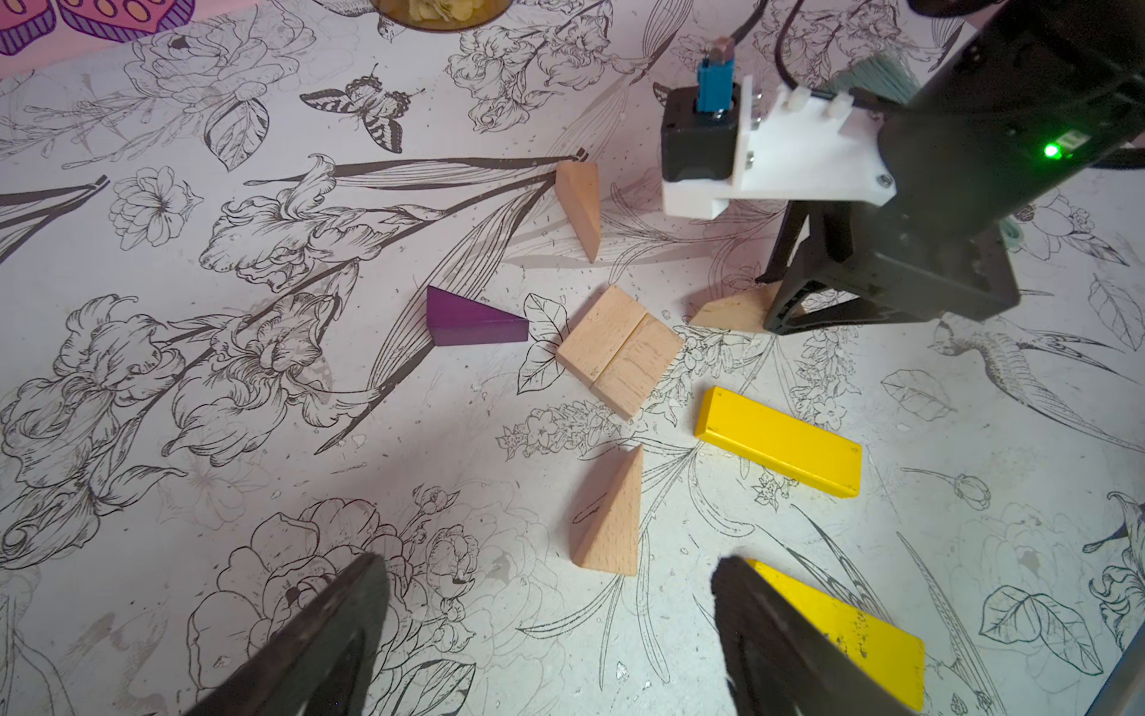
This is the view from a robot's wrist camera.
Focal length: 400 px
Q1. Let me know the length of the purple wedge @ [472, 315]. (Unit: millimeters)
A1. 54

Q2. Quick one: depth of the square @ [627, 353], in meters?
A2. 0.247

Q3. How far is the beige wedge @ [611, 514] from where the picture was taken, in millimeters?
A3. 199

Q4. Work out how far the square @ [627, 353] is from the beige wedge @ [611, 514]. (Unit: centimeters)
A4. 9.0

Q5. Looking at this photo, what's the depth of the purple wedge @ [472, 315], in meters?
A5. 0.232

